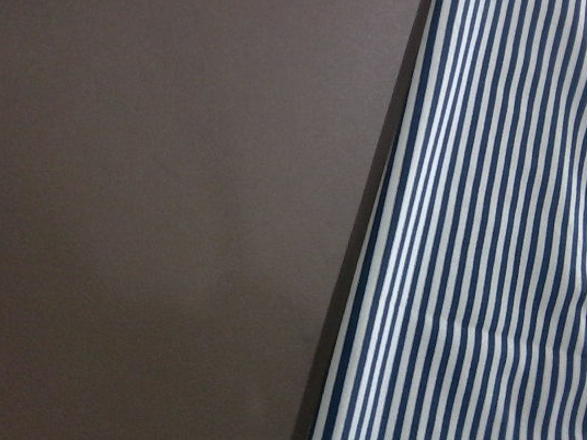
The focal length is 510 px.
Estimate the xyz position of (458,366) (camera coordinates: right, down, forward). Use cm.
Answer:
(7.0, 6.2, 21.3)

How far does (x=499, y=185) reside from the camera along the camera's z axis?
232mm

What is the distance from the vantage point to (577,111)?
0.824 feet

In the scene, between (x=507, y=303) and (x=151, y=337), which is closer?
(x=151, y=337)

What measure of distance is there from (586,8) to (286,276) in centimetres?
21.0

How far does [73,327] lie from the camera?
6.94 inches

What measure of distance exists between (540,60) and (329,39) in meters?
0.113

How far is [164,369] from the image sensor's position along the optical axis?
0.183m

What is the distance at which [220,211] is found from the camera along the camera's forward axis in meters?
0.192

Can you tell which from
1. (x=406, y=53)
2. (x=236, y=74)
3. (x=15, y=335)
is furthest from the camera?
(x=406, y=53)

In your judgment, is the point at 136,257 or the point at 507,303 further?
the point at 507,303

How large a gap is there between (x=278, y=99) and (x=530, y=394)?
0.170 metres

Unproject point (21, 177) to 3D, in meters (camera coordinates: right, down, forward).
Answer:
(-0.091, -0.014, 0.174)

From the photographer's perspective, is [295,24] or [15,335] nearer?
[15,335]

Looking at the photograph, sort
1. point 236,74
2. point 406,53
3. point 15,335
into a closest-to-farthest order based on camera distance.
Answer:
point 15,335 → point 236,74 → point 406,53

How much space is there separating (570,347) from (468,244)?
69 mm

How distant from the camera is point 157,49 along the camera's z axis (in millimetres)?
190

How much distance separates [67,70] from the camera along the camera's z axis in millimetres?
181

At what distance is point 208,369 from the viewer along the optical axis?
0.612ft

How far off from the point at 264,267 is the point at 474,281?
9.6 cm

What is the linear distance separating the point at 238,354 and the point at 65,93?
111 mm

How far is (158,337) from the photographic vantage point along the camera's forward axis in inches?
7.19

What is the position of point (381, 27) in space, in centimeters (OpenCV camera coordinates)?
(3.9, -8.4, 22.2)
